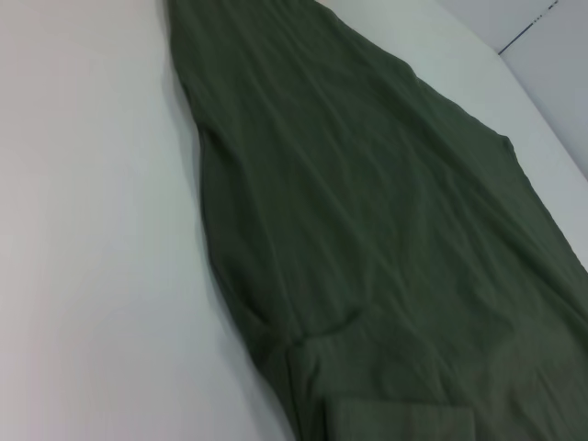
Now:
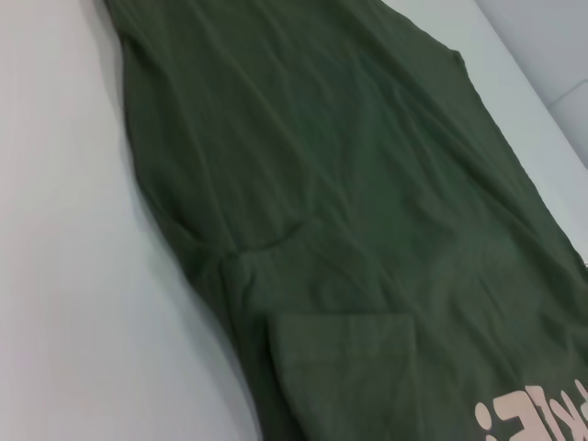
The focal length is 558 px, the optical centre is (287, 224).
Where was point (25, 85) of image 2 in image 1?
[116, 173]
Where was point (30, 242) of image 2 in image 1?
[116, 322]
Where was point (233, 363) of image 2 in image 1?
out of view
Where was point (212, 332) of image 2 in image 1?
[277, 419]
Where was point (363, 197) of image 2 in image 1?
[419, 283]
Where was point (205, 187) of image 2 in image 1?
[273, 272]
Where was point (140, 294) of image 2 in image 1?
[211, 378]
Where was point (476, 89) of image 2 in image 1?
[525, 174]
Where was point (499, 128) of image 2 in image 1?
[550, 214]
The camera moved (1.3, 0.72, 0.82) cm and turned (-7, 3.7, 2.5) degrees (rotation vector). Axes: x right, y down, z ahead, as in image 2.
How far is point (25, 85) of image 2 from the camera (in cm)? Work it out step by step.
Same point in image 1: (116, 173)
Lens distortion: small
With the camera's turn undone = (116, 173) rotated by (7, -3.7, -2.5) degrees = (68, 110)
Parallax in x = 68 − 25 = 43 px
Pixels from centre = 68 − 287 = -219 px
Depth = (focal length × move right − pixels from centre × move ahead) / parallax = (558 × 1.3 − (-219) × 0.82) / 43 = (725.4 − (-179.58)) / 43 = 904.98 / 43 = 21.0 cm
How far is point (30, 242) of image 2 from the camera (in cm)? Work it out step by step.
Same point in image 1: (116, 322)
Lens distortion: small
With the camera's turn undone = (116, 322) rotated by (7, -3.7, -2.5) degrees = (82, 262)
Parallax in x = 82 − 30 = 52 px
Pixels from centre = 82 − 287 = -205 px
Depth = (focal length × move right − pixels from centre × move ahead) / parallax = (558 × 1.3 − (-205) × 0.82) / 52 = (725.4 − (-168.1)) / 52 = 893.5 / 52 = 17.2 cm
